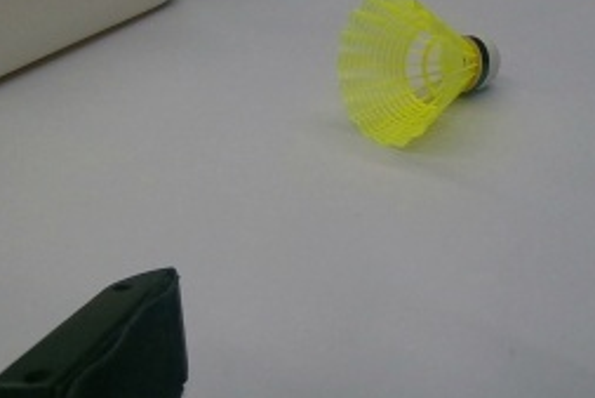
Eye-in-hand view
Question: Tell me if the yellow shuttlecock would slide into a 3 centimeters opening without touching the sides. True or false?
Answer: false

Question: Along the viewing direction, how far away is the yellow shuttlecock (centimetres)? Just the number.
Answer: 25.7

